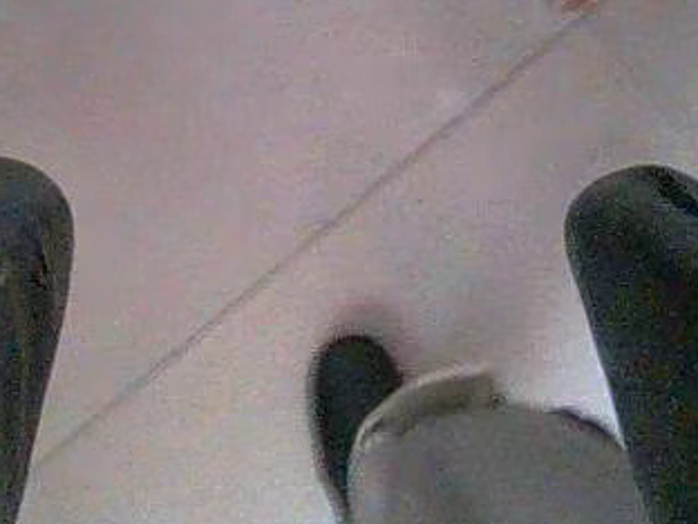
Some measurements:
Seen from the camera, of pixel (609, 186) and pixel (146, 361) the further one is pixel (146, 361).
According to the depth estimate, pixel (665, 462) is 8 cm from the camera.
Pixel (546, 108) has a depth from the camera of 62 cm.
